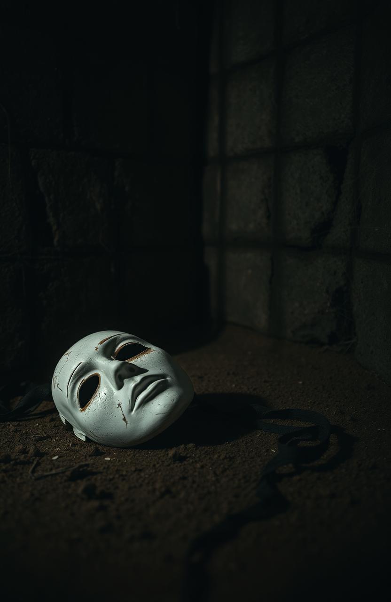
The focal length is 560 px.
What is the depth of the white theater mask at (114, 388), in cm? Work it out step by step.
Edges: (51, 390), (194, 391)
Real span ≈ 17.4 cm
Apparent span = √((194 - 51)² + (391 - 390)²) = 143 px
Depth = focal length · real span / apparent span = 560 · 17.4 / 143 = 68.1 cm
